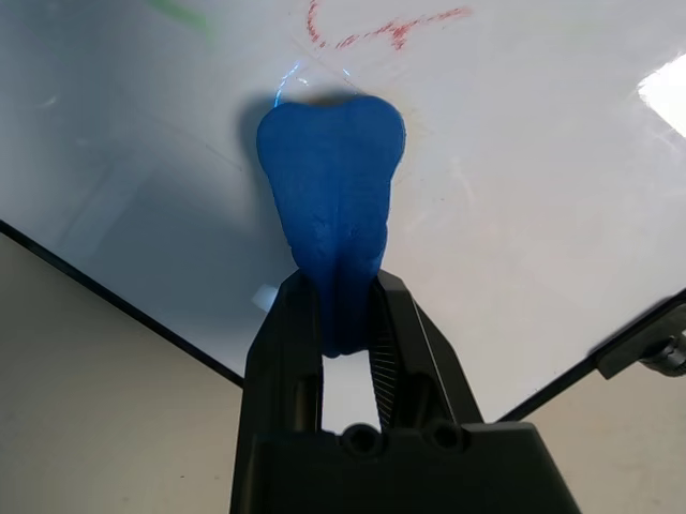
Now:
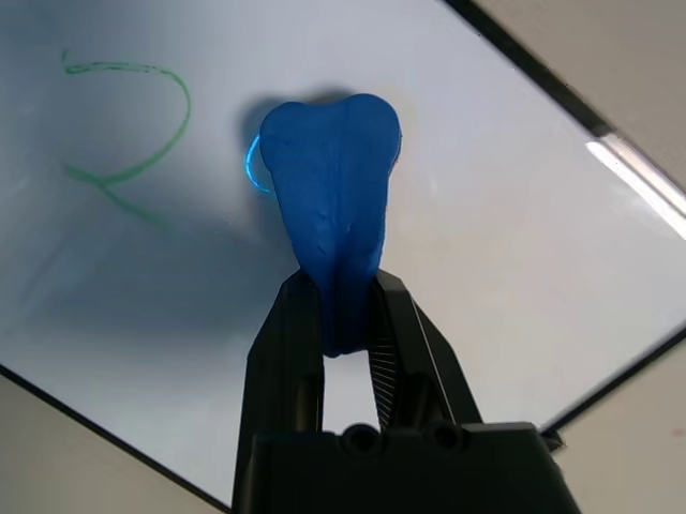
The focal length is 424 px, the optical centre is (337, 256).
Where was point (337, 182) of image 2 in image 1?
moved
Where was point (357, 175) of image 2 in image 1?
moved
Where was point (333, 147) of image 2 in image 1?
moved
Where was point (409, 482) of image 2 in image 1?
on the gripper
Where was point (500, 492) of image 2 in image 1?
on the gripper
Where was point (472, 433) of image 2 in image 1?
on the gripper
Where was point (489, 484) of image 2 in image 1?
on the gripper
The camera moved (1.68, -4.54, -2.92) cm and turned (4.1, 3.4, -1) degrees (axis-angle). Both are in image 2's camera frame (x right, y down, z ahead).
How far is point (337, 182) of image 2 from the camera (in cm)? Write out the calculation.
Match in image 1: it moved, so can't triangulate
Depth by eye ~ 11.4 cm
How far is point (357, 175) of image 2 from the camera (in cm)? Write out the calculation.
Match in image 1: it moved, so can't triangulate
Depth by eye ~ 11.4 cm
